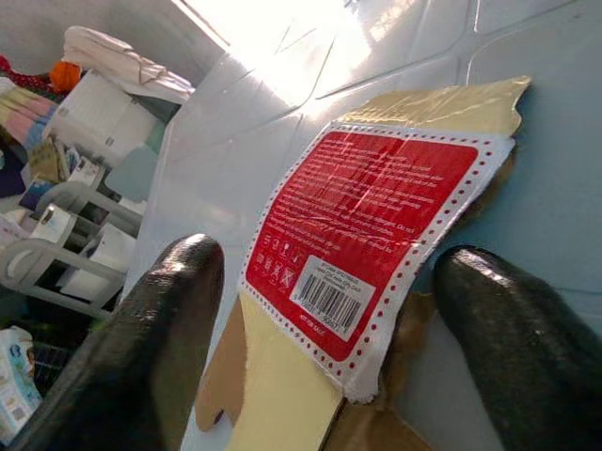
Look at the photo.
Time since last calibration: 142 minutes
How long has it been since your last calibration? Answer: 142 minutes
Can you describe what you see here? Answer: I see a red and white packet with a barcode resting on pieces of cardboard between my two dark gripper fingers, with a cluttered room in the background.
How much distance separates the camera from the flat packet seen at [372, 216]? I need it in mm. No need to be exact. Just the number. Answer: 125
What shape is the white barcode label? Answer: The barcode label is roughly rectangular.
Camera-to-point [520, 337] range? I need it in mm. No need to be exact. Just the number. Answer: 67
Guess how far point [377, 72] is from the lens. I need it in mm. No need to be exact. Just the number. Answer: 195
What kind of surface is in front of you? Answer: It is a smooth, shiny, pale grey-blue surface with grooves in it.
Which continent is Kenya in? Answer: Kenya is in Africa.
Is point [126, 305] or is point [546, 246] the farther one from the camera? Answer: point [546, 246]
